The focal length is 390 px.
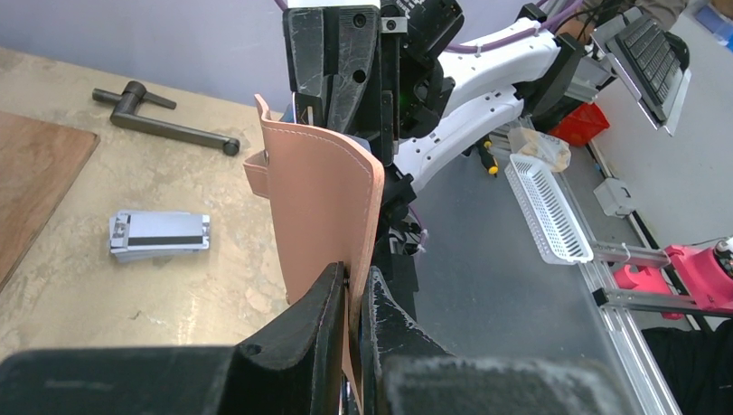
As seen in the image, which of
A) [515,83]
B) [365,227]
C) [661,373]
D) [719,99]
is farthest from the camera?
[719,99]

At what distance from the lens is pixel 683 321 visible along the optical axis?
0.847 meters

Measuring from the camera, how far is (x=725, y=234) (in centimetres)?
200.8

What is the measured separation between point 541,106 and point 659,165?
249.5 centimetres

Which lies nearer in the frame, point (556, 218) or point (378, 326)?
point (378, 326)

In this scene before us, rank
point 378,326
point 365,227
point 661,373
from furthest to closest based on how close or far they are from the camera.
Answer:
1. point 661,373
2. point 365,227
3. point 378,326

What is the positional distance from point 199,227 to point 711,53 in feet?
9.752

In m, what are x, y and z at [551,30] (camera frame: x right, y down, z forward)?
(0.242, -0.231, 0.499)

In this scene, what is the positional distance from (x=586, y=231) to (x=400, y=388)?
0.904m

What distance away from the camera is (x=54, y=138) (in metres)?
0.560

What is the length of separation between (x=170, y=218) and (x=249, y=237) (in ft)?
0.361

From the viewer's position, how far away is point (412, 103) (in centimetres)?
35.5

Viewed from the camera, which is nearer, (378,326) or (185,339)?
(378,326)

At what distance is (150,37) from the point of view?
67.5cm

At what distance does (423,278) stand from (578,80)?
1036 mm

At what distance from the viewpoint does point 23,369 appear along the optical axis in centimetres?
3.3

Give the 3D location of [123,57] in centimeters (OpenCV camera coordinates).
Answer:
(-43.4, -26.8, 69.9)

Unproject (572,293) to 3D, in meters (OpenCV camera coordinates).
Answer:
(0.395, 0.165, 0.728)

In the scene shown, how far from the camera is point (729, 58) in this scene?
2130 millimetres

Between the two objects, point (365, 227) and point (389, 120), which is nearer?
point (365, 227)

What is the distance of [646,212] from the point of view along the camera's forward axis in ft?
7.995

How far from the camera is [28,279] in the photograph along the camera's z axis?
45.3 centimetres

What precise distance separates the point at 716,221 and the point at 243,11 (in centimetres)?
257.7
